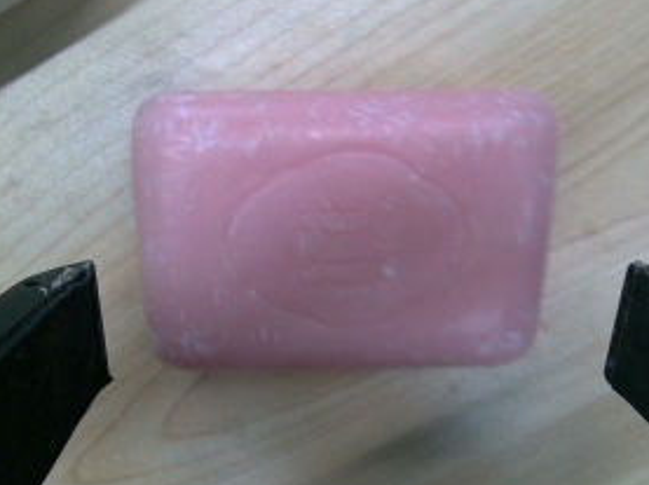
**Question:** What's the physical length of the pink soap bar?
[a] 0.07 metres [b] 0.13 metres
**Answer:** a

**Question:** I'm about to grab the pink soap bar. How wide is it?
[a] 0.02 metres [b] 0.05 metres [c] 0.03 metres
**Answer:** b

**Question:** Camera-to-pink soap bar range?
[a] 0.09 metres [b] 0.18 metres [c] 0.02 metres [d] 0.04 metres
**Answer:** a

